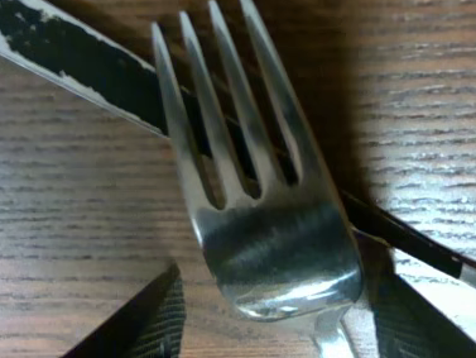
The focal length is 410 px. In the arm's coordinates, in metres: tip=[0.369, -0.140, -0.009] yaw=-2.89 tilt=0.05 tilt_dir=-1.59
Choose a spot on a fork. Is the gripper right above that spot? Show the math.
Fork: at (275, 239)
Spot straight below the gripper: (273, 292)
Offset right in the picture ≈ 0.000 m
Offset up in the picture ≈ 0.022 m
Picture right, in the arm's axes = (cos(yaw), sin(yaw)) = (cos(-2.89), sin(-2.89)) = (-0.969, -0.249)
Picture up, in the arm's axes = (-sin(yaw), cos(yaw)) = (0.249, -0.969)
Move = offset right × picture right + offset up × picture up = 0.000 × (-0.969, -0.249) + 0.022 × (0.249, -0.969) = (0.005, -0.021) m
New position = tip + move = (0.369, -0.140) + (0.005, -0.021) = (0.374, -0.161) m
Distance to move = √(0.005² + (-0.021)²) = 0.022 m
Lined up (within 0.02 m)? 0.022 ≥ 0.02, so no
